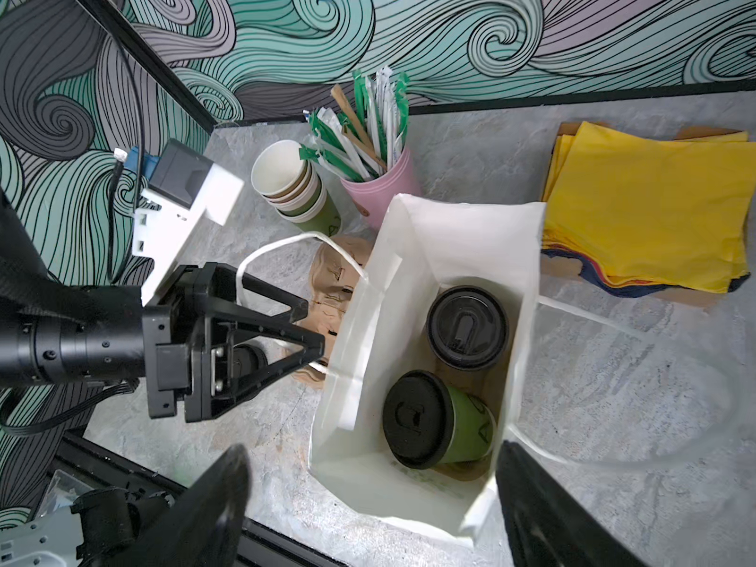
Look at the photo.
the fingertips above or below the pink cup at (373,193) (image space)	below
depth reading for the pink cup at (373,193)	437 mm
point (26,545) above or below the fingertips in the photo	below
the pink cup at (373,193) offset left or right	right by 8 mm
